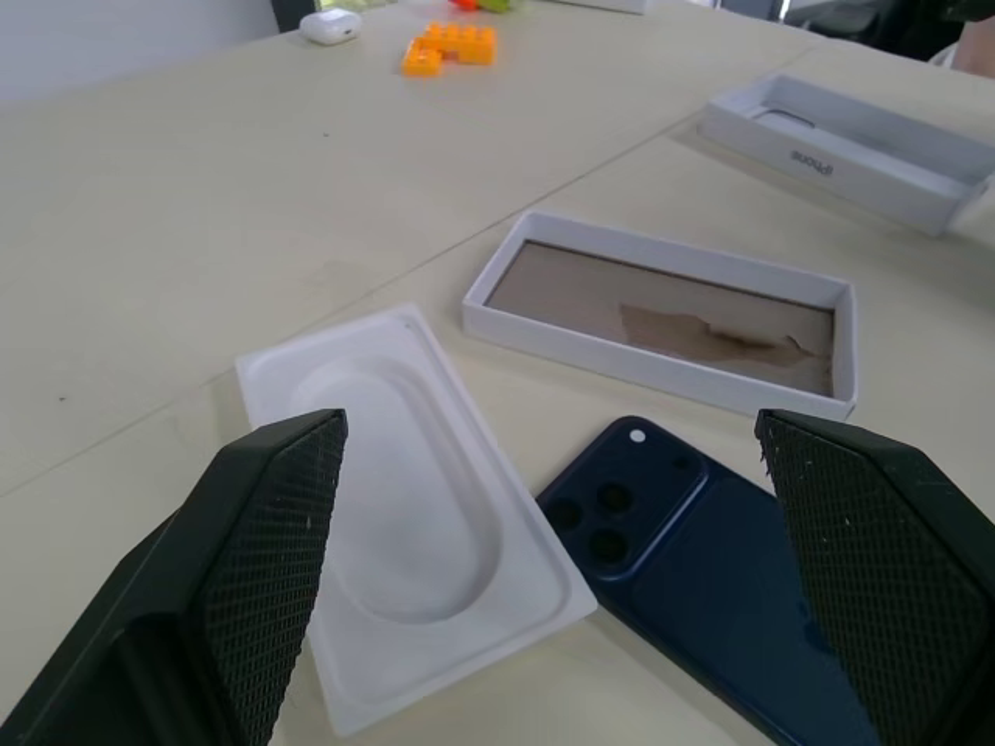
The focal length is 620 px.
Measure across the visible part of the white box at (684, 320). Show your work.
Actual span ≈ 16.9 cm
Endpoints: (483, 272), (855, 361)
Apparent span = sqrt((855 - 483)^2 + (361 - 272)^2) = 382 px
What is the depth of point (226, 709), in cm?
6.1
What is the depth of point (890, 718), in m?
0.068
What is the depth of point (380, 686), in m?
0.173
